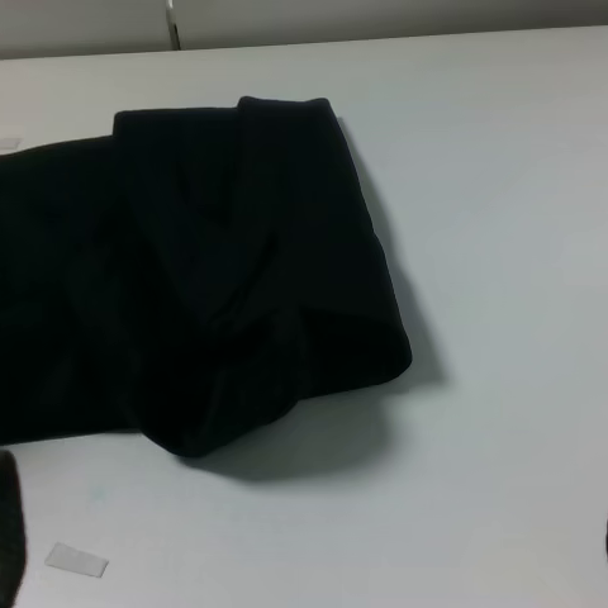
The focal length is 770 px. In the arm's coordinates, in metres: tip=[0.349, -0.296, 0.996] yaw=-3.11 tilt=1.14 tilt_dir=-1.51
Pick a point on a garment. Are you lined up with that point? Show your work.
Garment: pixel (162, 266)
Spot straight below the gripper: below the image
Gap right in the image ≈ -0.083 m
Gap up in the image ≈ 0.273 m
Image right, in the arm's axes = (cos(yaw), sin(yaw)) = (cos(-3.11), sin(-3.11)) = (-1.000, -0.032)
Image up, in the arm's axes = (-sin(yaw), cos(yaw)) = (0.032, -1.000)
Move = gap right × image right + gap up × image up = -0.083 × (-1.000, -0.032) + 0.273 × (0.032, -1.000) = (0.092, -0.270) m
Target = tip + move = (0.349, -0.296) + (0.092, -0.270) = (0.441, -0.566) m
Length of the move = √(0.092² + (-0.270)²) = 0.285 m
Lined up (within 0.02 m)? 0.285 ≥ 0.02, so no
